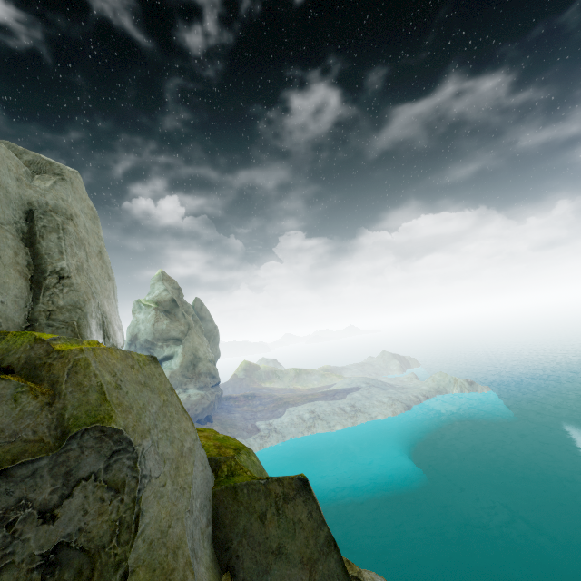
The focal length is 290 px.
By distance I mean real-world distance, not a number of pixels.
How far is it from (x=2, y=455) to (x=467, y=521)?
4529 cm

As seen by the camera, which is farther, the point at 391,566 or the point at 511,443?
the point at 511,443

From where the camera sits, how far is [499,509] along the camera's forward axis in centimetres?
3681

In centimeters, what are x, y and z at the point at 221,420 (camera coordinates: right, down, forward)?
(-1116, 2122, 4731)

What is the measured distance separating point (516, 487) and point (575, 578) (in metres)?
15.2

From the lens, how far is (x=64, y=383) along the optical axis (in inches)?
257

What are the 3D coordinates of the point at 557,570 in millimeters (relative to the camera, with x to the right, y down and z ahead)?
(25424, 26632, 27625)

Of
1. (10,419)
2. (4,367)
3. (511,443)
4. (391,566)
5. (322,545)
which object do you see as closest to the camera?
(10,419)

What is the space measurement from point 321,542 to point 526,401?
89.8 meters

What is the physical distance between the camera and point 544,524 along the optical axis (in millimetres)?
33406

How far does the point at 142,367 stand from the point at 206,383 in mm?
46778

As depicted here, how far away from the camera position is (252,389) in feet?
219

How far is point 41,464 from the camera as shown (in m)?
5.63

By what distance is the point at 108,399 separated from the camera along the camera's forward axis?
6781 millimetres

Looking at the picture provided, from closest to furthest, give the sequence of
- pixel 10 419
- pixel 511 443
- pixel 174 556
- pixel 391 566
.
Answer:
pixel 10 419 → pixel 174 556 → pixel 391 566 → pixel 511 443

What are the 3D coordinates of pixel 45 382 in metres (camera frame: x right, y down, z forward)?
(-5.57, 2.10, 6.61)

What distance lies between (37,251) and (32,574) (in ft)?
28.7

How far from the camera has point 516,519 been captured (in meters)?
34.8

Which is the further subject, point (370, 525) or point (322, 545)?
point (370, 525)

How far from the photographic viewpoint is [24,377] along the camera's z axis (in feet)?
21.8

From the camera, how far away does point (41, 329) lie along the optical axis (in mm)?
9102

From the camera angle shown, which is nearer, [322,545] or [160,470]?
[160,470]

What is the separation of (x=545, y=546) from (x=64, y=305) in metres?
47.8
